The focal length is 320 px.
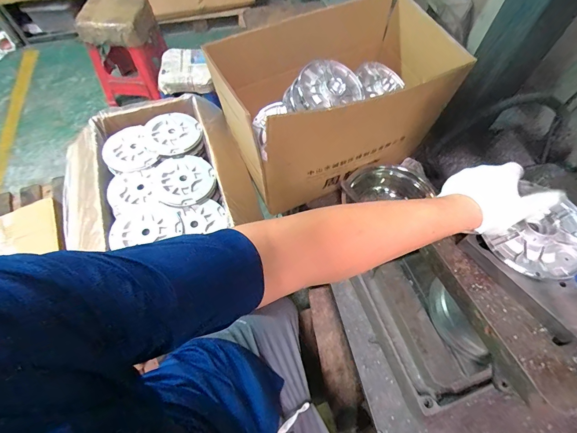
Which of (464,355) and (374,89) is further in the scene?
(374,89)

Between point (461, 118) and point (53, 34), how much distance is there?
258.9 cm

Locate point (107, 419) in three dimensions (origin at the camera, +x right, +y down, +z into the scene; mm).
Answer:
(-144, 161, 257)

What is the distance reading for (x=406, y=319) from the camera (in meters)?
0.620

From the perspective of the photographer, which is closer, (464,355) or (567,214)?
(567,214)

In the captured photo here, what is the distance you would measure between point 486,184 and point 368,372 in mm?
421

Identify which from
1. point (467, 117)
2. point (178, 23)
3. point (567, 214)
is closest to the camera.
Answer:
point (567, 214)

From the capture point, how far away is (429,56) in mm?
771

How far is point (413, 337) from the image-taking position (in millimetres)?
601

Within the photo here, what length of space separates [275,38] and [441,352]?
0.750 m

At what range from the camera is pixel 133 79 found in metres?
1.845

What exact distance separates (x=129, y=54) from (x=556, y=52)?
1832 millimetres

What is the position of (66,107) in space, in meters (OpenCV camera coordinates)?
(-1.245, -0.611, 1.814)

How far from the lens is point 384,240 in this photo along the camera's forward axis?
0.343 m

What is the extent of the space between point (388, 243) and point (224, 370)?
37.8 centimetres

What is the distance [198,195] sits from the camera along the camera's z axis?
2.320 ft

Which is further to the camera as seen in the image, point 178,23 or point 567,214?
point 178,23

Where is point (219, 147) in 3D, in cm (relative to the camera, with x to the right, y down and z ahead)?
(-17.9, -17.9, 84.2)

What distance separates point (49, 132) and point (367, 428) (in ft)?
6.604

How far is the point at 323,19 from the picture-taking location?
2.444 feet

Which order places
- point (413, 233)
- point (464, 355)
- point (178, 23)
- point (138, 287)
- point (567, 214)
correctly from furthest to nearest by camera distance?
1. point (178, 23)
2. point (464, 355)
3. point (567, 214)
4. point (413, 233)
5. point (138, 287)

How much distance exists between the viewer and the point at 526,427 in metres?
0.591

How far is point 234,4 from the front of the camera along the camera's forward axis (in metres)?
2.190
